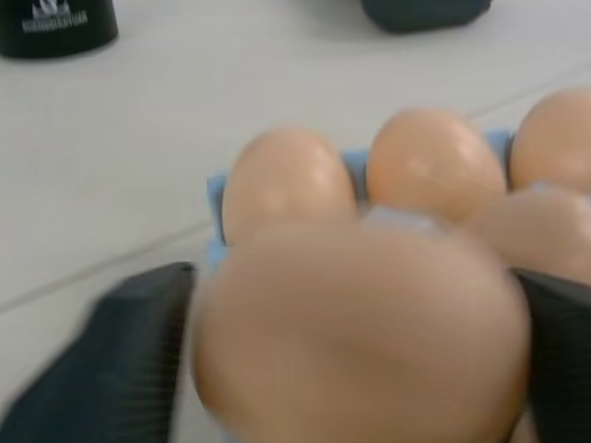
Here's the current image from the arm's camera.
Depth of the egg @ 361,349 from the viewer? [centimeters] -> I'd estimate 7.7 cm.
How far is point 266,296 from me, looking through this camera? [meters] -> It's about 0.082 m away.
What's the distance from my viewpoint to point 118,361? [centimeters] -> Depth: 6.9 cm.
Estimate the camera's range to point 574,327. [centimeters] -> 7.5 cm from the camera.
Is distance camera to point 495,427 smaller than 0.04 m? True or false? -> False
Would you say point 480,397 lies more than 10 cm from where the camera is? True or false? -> False
